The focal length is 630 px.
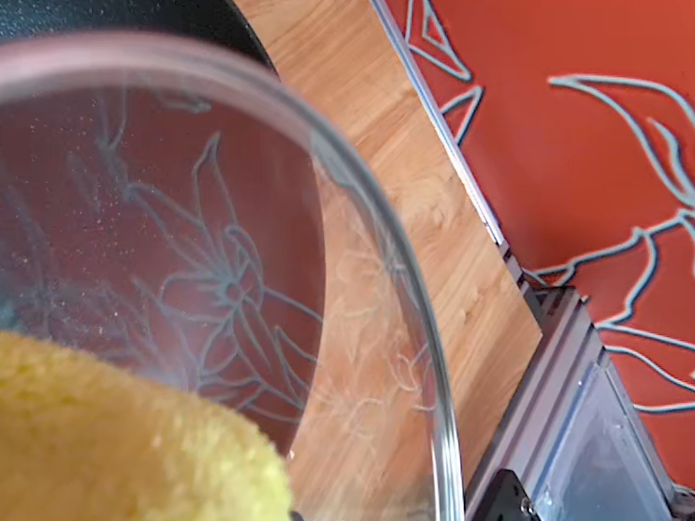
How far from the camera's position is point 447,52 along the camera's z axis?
0.635m

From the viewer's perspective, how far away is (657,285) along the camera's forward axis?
67.4cm

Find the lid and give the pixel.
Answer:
(189, 222)

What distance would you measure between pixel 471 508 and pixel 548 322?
21.5 centimetres

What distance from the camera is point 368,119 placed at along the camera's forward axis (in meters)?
0.517

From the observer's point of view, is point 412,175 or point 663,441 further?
point 663,441

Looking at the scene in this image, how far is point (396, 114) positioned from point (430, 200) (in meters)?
0.075

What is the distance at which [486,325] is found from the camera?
597 millimetres

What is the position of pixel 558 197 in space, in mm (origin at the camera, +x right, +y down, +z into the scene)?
(197, -60, 671)

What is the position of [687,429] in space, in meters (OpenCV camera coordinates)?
(0.344, 0.163, 0.759)

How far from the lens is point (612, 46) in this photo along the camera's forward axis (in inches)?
22.16

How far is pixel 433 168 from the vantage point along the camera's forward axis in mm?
571

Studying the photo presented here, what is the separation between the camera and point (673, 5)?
0.524 meters

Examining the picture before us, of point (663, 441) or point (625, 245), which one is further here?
point (663, 441)

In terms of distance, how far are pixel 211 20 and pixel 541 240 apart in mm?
487

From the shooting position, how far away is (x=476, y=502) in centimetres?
55.6

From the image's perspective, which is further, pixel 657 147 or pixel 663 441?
pixel 663 441

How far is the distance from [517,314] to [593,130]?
0.169 meters
